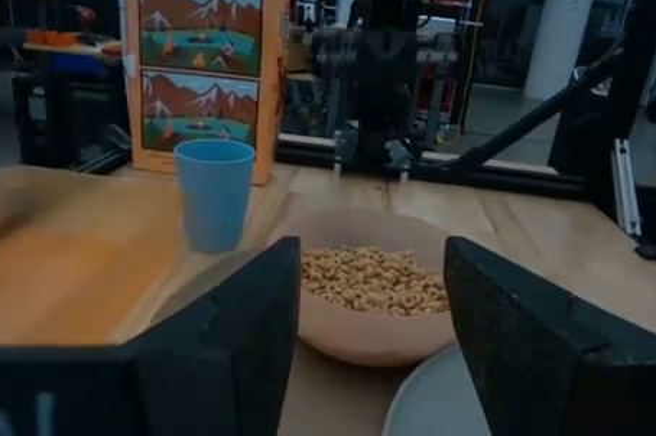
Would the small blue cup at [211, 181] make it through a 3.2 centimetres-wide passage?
No
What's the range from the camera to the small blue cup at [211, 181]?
436 millimetres.
